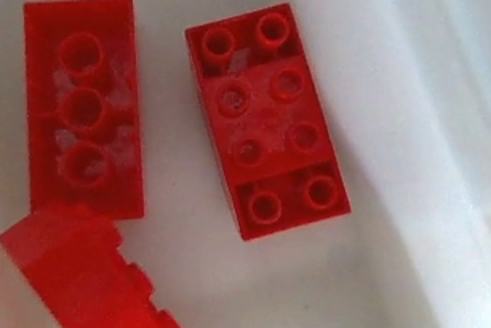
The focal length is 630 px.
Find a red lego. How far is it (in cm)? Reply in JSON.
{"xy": [259, 98], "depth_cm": 17.9}
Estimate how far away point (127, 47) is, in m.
0.18
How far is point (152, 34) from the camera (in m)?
0.20
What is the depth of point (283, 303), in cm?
19.4
